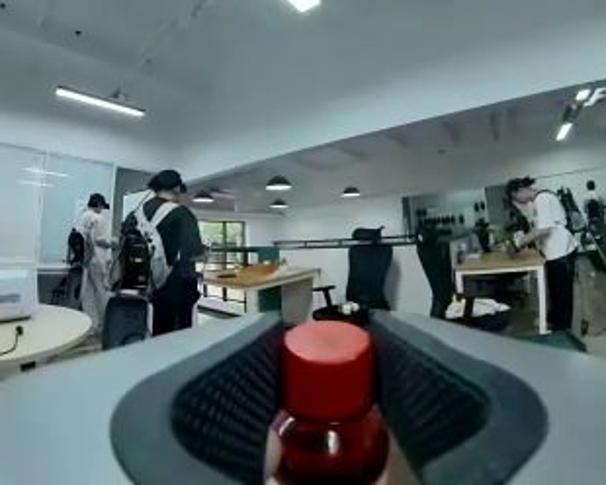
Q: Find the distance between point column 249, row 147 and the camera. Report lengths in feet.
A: Roughly 12.9 feet.
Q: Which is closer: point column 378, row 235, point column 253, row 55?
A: Point column 378, row 235 is closer.
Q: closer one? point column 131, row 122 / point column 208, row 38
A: Pretty sure it's point column 208, row 38.
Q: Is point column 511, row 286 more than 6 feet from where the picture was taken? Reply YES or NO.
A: YES
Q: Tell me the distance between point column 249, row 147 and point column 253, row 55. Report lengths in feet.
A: Approximately 4.3 feet.
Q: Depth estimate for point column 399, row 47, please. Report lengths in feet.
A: It's 8.3 feet away.
